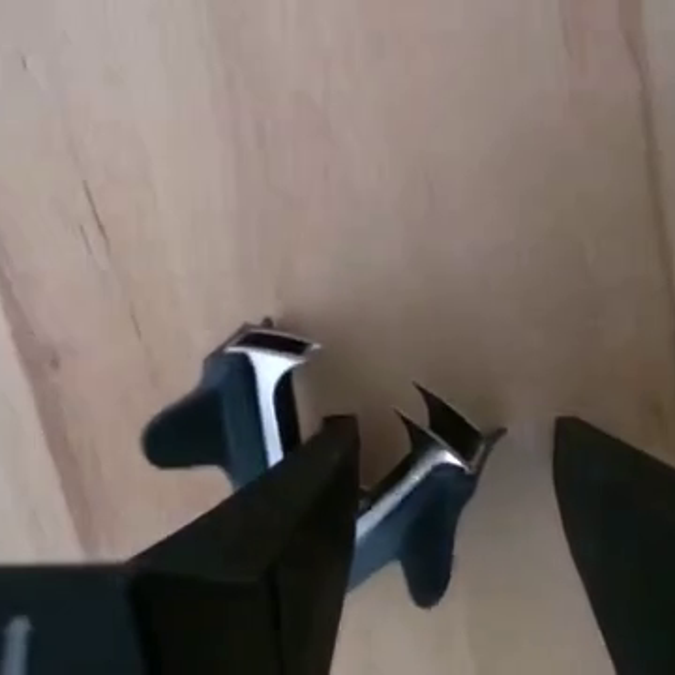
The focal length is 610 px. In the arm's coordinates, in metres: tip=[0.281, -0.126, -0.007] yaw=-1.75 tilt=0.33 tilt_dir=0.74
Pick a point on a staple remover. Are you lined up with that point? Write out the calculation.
Staple remover: at (430, 497)
Spot straight below the gripper: (462, 449)
Error right in the picture ≈ -0.005 m
Error up in the picture ≈ -0.006 m
Picture right, in the arm's axes = (cos(yaw), sin(yaw)) = (cos(-1.75), sin(-1.75)) = (-0.178, -0.984)
Picture up, in the arm's axes = (-sin(yaw), cos(yaw)) = (0.984, -0.178)
Move = error right · picture right + error up · picture up = -0.005 · (-0.178, -0.984) + (-0.006) · (0.984, -0.178) = (-0.005, 0.006) m
Goal = tip + move = (0.281, -0.126) + (-0.005, 0.006) = (0.276, -0.120) m
Distance to move = √((-0.005)² + 0.006²) = 0.008 m
Lined up (within 0.02 m)? 0.008 < 0.02, so yes
